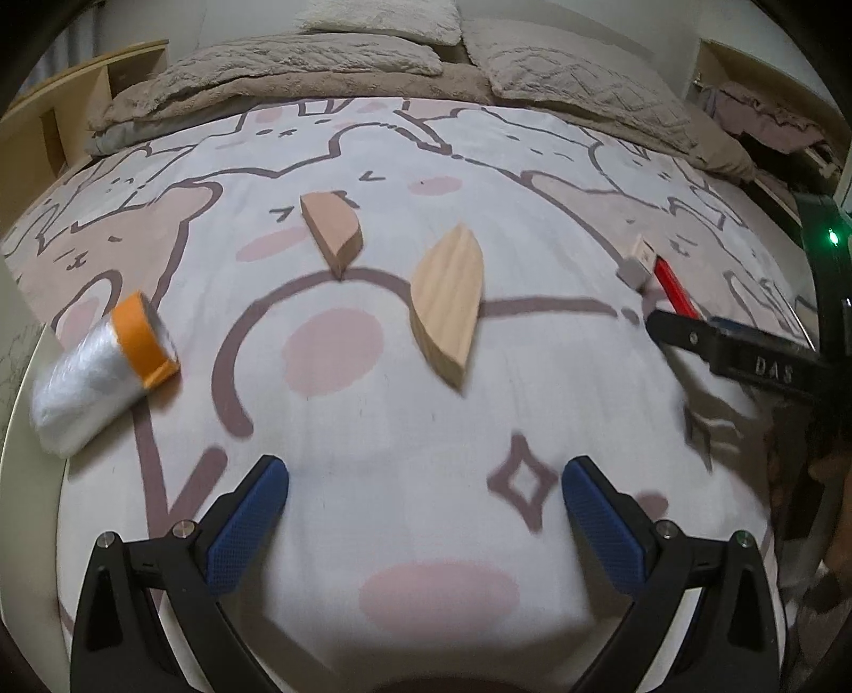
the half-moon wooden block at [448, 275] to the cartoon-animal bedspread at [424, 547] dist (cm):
11.0
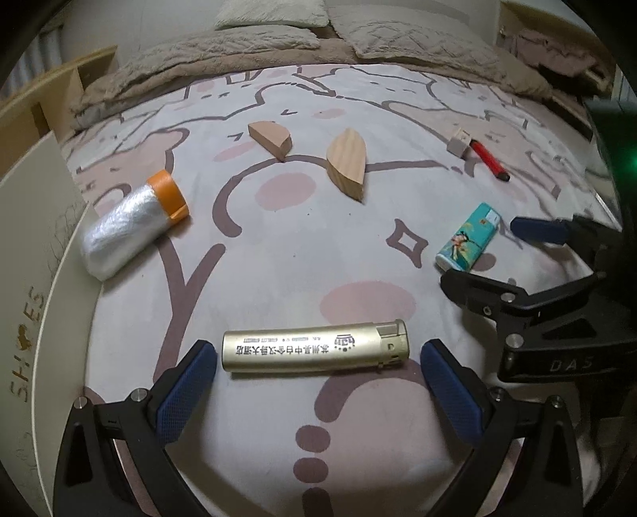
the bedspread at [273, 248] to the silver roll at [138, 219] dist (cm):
9.5
